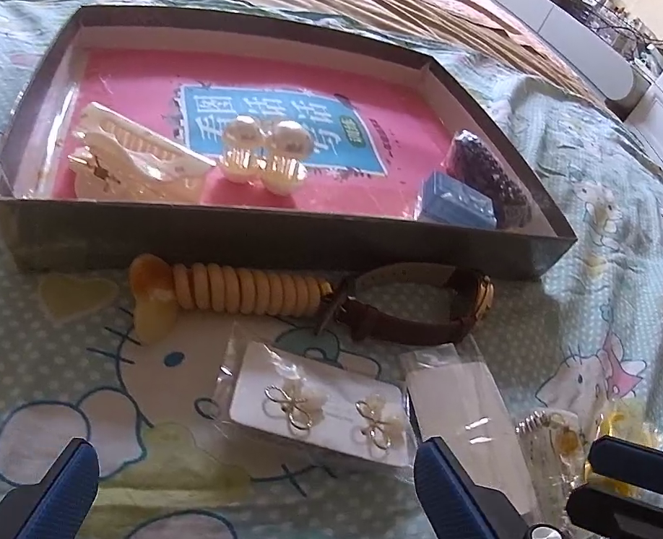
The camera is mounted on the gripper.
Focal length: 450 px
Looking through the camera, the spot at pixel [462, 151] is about 0.282 m away.
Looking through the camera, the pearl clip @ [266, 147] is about 0.202 m away.
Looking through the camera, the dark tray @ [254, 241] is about 0.172 m away.
